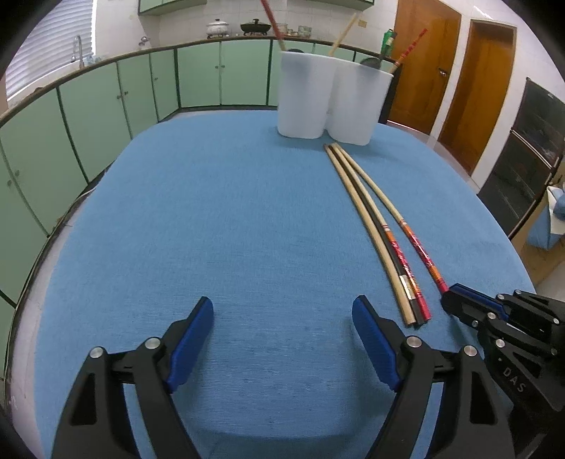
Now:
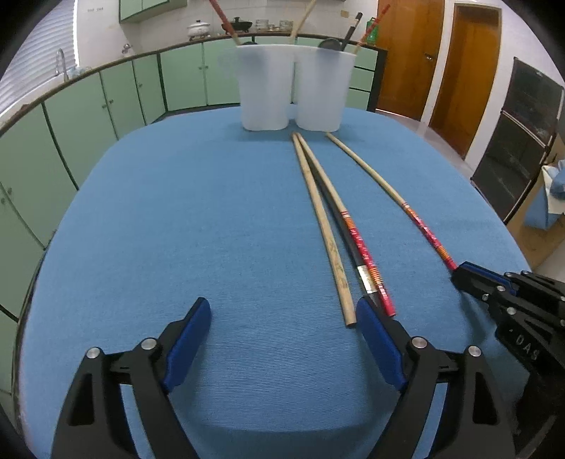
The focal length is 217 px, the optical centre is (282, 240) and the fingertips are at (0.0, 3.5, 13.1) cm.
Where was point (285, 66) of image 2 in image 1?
[327, 78]
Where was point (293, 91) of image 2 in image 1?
[331, 103]
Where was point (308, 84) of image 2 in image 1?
[347, 98]
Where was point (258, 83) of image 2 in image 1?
[299, 91]
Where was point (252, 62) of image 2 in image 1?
[296, 70]
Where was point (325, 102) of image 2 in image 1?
[360, 117]
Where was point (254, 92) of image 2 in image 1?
[295, 100]
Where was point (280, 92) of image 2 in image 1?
[320, 102]
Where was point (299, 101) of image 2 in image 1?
[334, 112]
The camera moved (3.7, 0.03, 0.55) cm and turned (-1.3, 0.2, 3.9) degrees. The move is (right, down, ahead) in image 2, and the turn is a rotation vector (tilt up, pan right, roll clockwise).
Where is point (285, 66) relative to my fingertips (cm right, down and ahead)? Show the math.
Match in image 1: (327, 78)
Lens distortion: too large to triangulate
Depth by eye ≈ 19.5 cm
Right of the camera ≈ 0.4 cm
Down from the camera ≈ -20.4 cm
Offset = (right, down, depth) - fingertips = (0.4, -20.4, 19.5) - (0.0, 3.5, 13.1) = (0.4, -23.9, 6.4) cm
If I closed now, would that point be between the fingertips? no
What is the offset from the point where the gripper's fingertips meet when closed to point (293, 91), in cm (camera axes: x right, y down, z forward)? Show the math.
Match in image 1: (331, 103)
Lens distortion: too large to triangulate
Depth by eye ≈ 23.9 cm
Right of the camera ≈ 1.5 cm
Down from the camera ≈ -19.7 cm
Offset = (right, down, depth) - fingertips = (1.5, -19.7, 23.9) - (0.0, 3.5, 13.1) = (1.5, -23.2, 10.8) cm
If I closed now, would that point be between the fingertips? no
